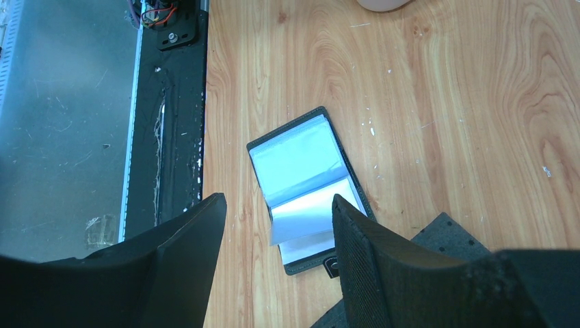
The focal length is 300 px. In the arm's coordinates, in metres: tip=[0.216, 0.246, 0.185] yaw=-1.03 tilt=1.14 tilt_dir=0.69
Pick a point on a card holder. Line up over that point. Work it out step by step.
Card holder: at (325, 256)
Where the gripper would land: (332, 220)
Offset right in the image ≈ -0.006 m
Offset up in the image ≈ -0.035 m
Image right, in the arm's axes = (cos(yaw), sin(yaw)) = (cos(-1.03), sin(-1.03)) = (0.515, -0.857)
Image up, in the arm's axes = (-sin(yaw), cos(yaw)) = (0.857, 0.515)
Move = offset right * image right + offset up * image up = -0.006 * (0.515, -0.857) + (-0.035) * (0.857, 0.515) = (-0.033, -0.013) m
Target = tip + move = (0.216, 0.246) + (-0.033, -0.013) = (0.183, 0.233) m
Length of the move = sqrt((-0.033)^2 + (-0.013)^2) = 0.035 m
Lined up before moving (within 0.02 m)? 0.035 >= 0.02, so no
